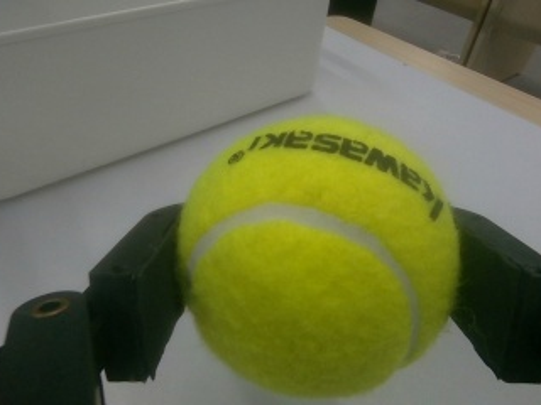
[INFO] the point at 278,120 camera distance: 296 mm.
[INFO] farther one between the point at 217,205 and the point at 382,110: The point at 382,110.
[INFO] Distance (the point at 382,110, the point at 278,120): 92 mm.
